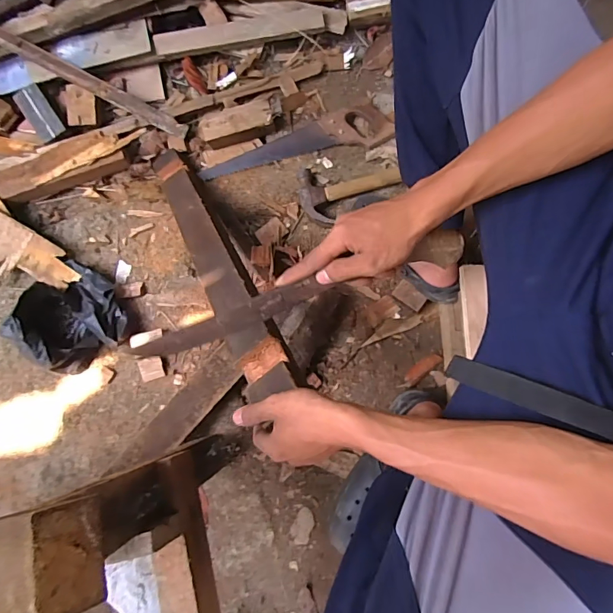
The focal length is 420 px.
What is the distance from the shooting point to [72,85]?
0.832m

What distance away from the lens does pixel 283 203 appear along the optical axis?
0.829m

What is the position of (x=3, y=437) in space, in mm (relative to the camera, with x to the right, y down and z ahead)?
(-520, 221, 788)

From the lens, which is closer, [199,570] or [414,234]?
[414,234]

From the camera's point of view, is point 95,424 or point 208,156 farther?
point 208,156

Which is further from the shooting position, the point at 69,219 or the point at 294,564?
the point at 69,219

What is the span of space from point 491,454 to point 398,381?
16.84 inches

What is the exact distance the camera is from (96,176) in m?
0.854

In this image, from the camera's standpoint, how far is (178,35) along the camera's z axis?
83.0 centimetres

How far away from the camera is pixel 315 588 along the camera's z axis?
2.343 ft

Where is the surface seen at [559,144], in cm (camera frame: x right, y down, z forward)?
(21.7, -13.9, 33.9)

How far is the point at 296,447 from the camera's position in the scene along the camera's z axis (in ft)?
1.389

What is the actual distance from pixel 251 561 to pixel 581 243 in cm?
67.6

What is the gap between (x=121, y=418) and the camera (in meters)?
0.776

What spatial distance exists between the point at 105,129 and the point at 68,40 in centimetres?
18.5

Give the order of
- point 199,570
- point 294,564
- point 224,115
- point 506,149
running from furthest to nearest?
point 224,115 > point 294,564 > point 199,570 > point 506,149

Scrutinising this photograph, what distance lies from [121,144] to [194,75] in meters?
0.201

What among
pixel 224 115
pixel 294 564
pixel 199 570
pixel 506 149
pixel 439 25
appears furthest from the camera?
pixel 224 115

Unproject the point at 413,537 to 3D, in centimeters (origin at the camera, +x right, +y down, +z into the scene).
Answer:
(9.0, 18.8, 35.9)

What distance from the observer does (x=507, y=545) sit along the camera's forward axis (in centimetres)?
33.9

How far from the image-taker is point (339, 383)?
2.545 ft

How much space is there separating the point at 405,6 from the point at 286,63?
1.688 ft
